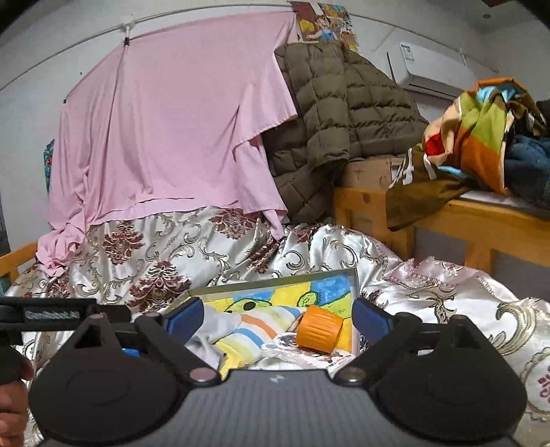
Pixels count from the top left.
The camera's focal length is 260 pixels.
For the surface at <81, 340> versus the surface at <113, 284>, the deeper object is the surface at <113, 284>.
The surface at <113, 284> and the surface at <261, 294> are 40cm apart.
Of the two, the surface at <141, 113> and the surface at <261, 294>, the farther is the surface at <141, 113>.
The estimated depth of the surface at <255, 393> from the camera is 5cm.
The distance between the lens and the surface at <178, 226> is 72cm.
The surface at <145, 205> sits 79cm from the camera.
Between the surface at <178, 226> and the surface at <141, 113>, the distance is 64cm.
